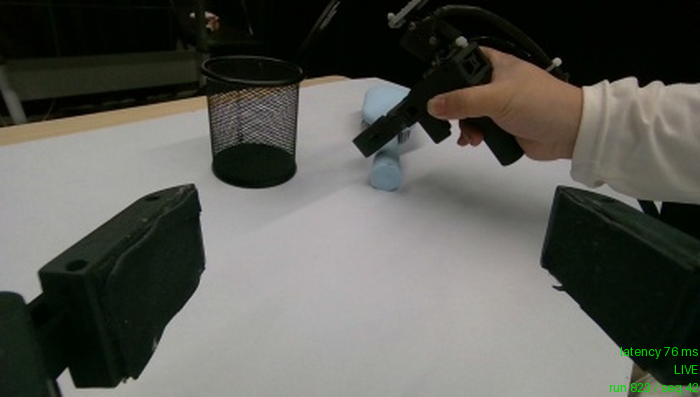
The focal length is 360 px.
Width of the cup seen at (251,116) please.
74 mm

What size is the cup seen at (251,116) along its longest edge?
127 mm

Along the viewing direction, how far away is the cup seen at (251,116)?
297 mm

